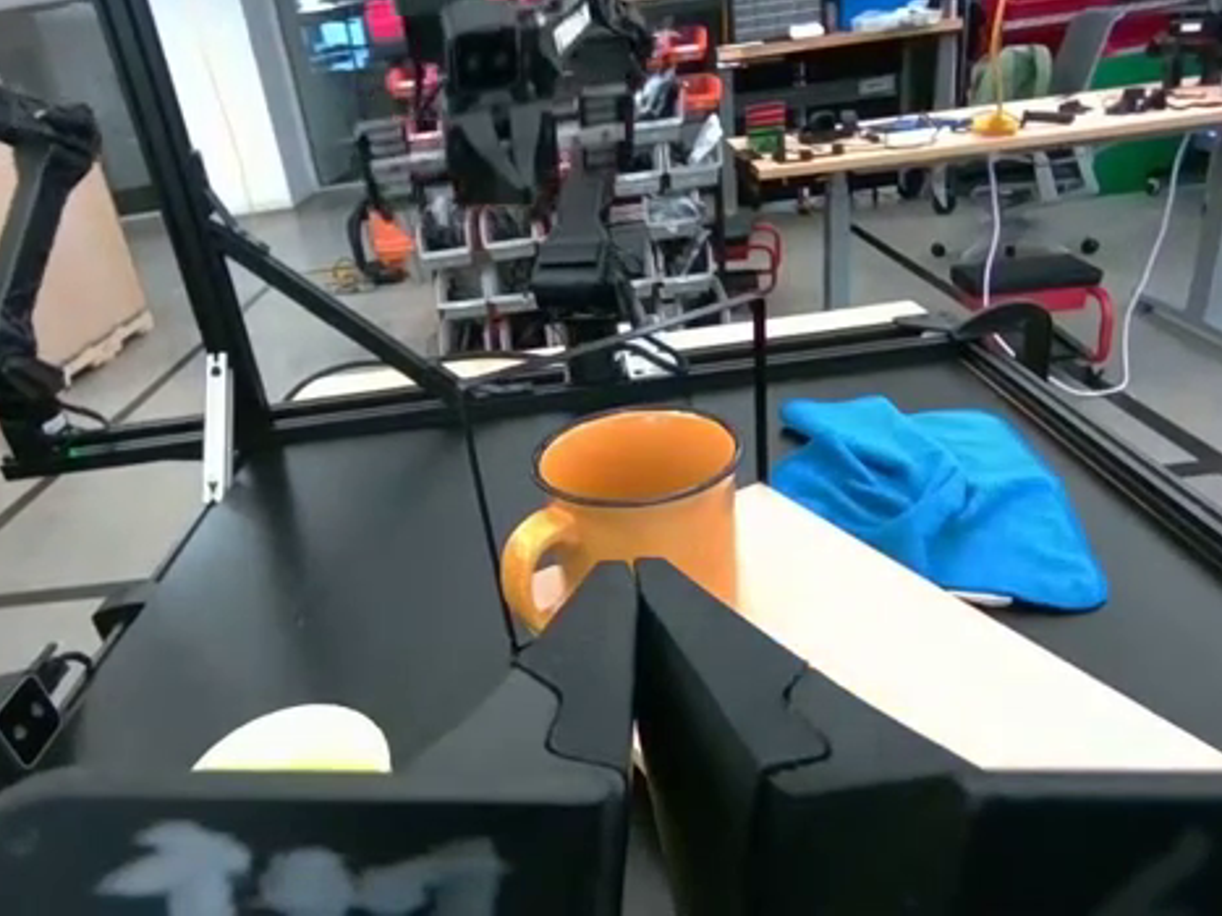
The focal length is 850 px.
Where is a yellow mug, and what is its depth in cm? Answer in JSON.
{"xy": [637, 469], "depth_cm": 47.2}
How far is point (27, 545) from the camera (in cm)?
250.7
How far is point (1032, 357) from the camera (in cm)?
77.4
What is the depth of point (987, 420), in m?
0.656
